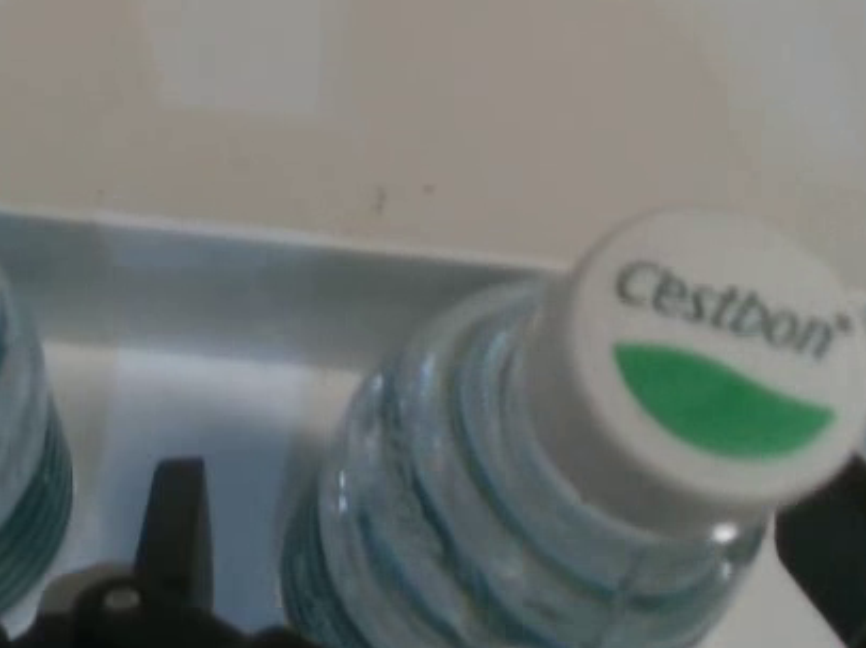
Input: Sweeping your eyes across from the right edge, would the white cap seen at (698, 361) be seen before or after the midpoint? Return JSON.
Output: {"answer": "before"}
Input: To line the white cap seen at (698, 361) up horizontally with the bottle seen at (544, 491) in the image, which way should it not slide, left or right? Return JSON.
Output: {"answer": "right"}
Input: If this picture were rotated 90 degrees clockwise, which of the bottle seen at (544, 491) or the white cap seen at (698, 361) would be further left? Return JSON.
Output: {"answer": "the bottle"}
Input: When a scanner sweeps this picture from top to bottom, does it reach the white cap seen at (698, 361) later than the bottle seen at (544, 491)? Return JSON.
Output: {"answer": "no"}
